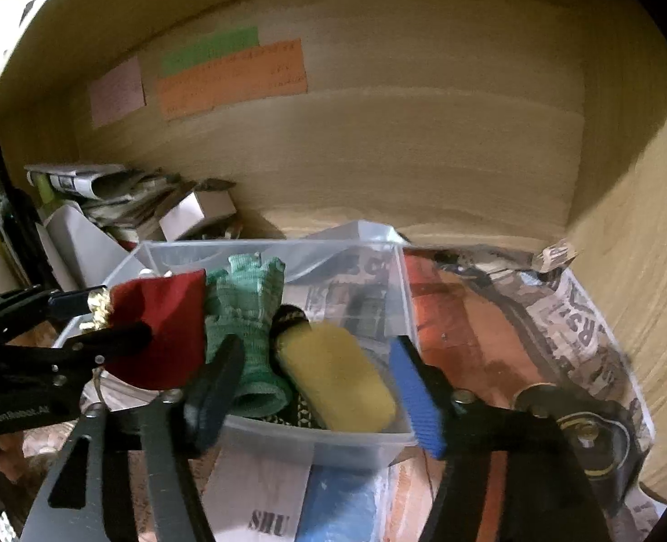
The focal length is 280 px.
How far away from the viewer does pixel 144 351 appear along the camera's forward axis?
0.423 feet

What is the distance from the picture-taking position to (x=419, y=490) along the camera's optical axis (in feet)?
0.415

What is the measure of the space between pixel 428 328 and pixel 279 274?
14.2 centimetres

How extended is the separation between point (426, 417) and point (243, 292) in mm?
126

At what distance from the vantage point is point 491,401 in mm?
171

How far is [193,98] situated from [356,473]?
0.408 meters

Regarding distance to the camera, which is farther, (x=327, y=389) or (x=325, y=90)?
(x=325, y=90)

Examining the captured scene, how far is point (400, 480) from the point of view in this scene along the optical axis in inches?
5.29

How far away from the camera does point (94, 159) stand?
0.337m

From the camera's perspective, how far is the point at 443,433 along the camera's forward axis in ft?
0.205

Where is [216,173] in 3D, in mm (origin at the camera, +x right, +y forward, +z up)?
(-151, 326, 128)

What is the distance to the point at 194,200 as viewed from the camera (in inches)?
10.85

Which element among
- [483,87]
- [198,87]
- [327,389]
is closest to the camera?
[327,389]

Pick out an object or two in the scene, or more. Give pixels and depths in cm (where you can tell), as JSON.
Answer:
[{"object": "wooden side wall", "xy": [641, 244]}, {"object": "clear plastic bin", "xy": [396, 262]}, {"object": "green knitted glove", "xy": [246, 316], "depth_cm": 15.3}, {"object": "small white box", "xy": [196, 212], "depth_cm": 28.0}, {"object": "yellow sponge", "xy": [337, 375], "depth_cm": 13.2}]

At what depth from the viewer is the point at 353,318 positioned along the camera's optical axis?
25.6cm

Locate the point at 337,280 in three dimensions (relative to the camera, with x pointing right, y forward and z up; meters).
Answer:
(0.004, 0.294, -0.010)

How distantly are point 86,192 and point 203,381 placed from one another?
31.0 centimetres

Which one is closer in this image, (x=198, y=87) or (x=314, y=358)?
(x=314, y=358)
